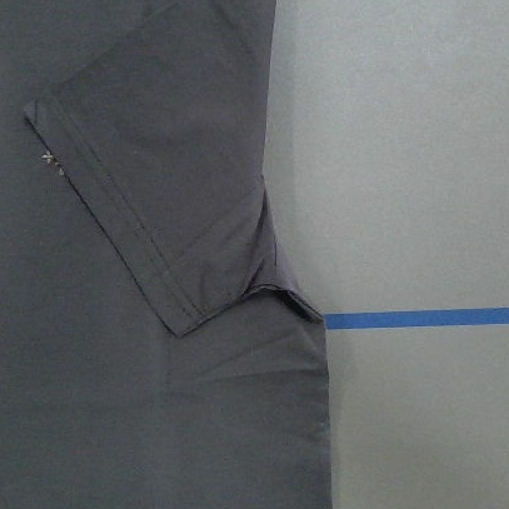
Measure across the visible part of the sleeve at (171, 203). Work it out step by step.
Real size ≈ 19.8 cm
Edge pixels: (148, 17), (188, 332)
Size in pixels = √((188 − 148)² + (332 − 17)²) = 318 px
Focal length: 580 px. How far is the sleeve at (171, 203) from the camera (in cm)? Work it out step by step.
Depth = focal length × real size / size in pixels = 580 × 19.8 / 318 = 36.1 cm
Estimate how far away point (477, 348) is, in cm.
35.7
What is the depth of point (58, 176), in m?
0.366
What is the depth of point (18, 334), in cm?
36.9
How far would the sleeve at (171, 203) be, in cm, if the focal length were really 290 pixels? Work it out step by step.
Depth = focal length × real size / size in pixels = 290 × 19.8 / 318 = 18.1 cm
